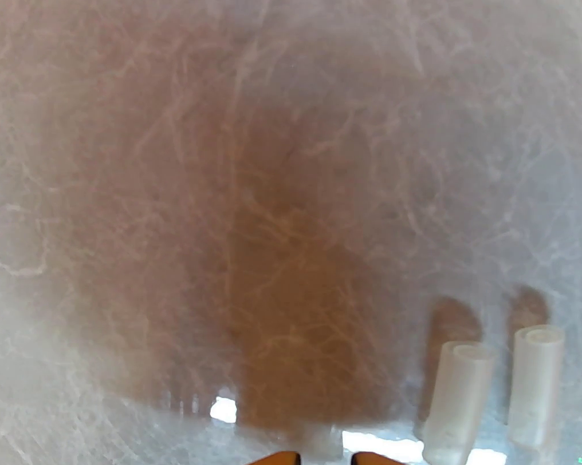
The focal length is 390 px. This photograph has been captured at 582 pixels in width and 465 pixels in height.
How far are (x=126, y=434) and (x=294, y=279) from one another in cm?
7.7

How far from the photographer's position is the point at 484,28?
0.086 m

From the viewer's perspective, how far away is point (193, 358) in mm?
100

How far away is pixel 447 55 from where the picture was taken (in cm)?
8.8

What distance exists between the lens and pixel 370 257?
0.094 m

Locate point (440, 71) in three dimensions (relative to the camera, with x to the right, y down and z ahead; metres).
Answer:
(0.038, -0.043, 0.089)

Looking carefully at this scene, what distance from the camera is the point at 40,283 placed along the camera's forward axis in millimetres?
101

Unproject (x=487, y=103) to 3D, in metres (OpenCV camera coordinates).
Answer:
(0.051, -0.036, 0.089)

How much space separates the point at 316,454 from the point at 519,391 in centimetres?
6.3

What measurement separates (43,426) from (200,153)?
11.7 cm

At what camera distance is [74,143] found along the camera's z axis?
3.81 inches

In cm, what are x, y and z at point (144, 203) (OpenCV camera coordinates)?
(-3.9, -0.8, 9.7)

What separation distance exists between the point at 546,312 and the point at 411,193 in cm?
5.5

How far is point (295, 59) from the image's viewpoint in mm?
91

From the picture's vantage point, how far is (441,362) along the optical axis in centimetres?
9.3

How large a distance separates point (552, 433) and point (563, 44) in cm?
13.1

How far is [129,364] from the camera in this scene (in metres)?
0.101

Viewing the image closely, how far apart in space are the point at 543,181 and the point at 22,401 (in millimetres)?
191
